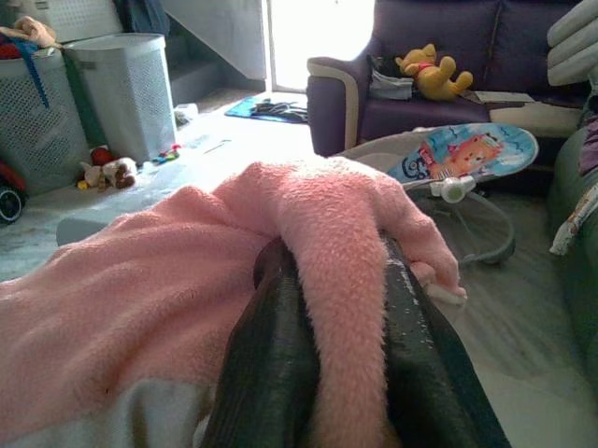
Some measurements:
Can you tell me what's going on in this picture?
A dark gripper holds a fuzzy pink cloth in a living room with a purple sofa, a baby bouncer, tall laundry baskets and some toys on the floor.
From this vantage point, how far off is pixel (353, 190)? I need it in inches.
3.0 inches
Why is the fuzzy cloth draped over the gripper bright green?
The fuzzy cloth on the gripper is actually pink, not green.
What is the depth value of pixel (448, 262)? I need it in inches.
4.6 inches
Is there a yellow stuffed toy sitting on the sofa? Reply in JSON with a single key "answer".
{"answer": "yes"}
What's the camera depth reading for pixel (89, 402)? I need it in inches.
3.1 inches
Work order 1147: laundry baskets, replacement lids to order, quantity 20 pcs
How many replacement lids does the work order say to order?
The work order says to order 20 pcs.
Need depth of the point @ (327, 271) from the camera. I need it in inches.
2.4 inches
